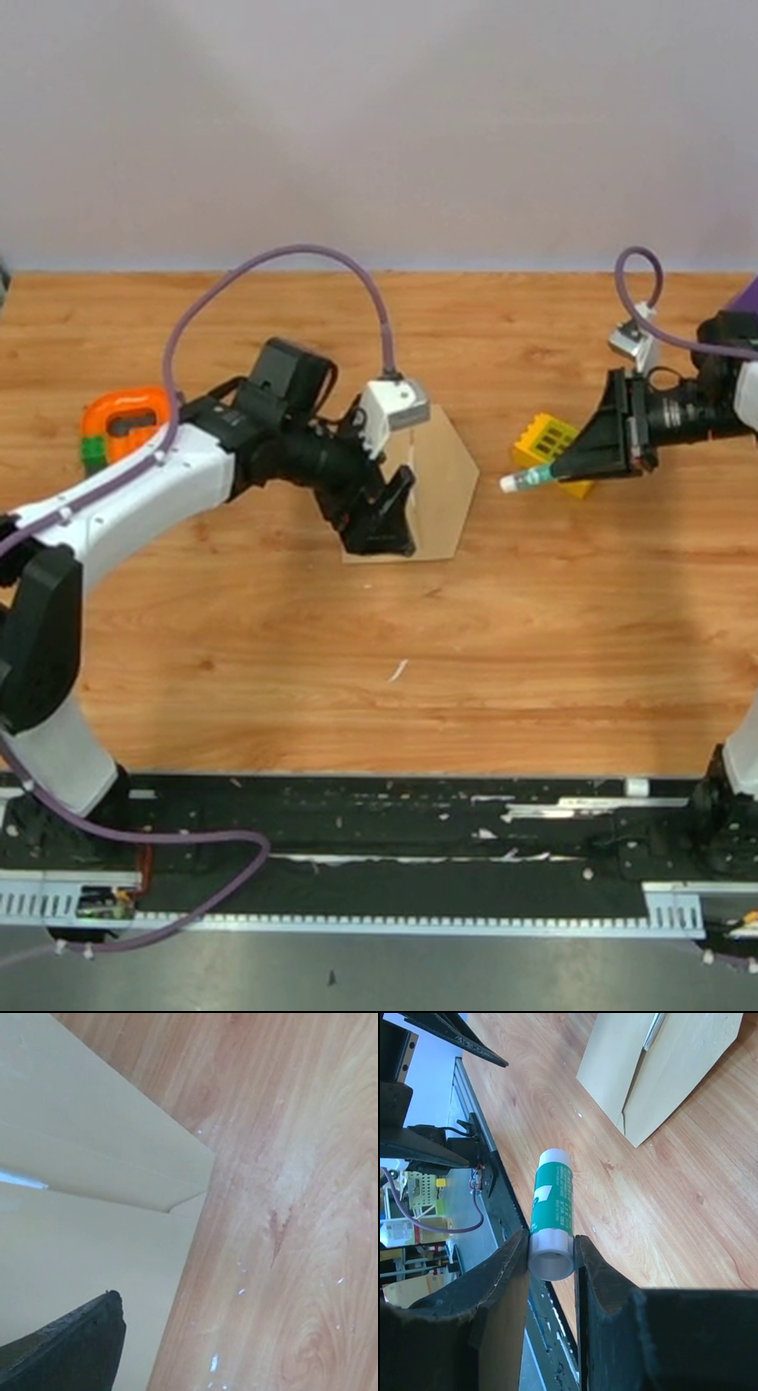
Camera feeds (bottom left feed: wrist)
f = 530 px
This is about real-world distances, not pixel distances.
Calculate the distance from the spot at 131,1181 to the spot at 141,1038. approx. 7.0cm
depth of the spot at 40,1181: approx. 25.5cm
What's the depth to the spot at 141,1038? approx. 26.9cm
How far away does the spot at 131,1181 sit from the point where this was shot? approx. 26.0cm
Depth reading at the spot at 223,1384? approx. 25.7cm
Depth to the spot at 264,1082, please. approx. 27.5cm
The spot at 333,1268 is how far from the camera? approx. 27.0cm
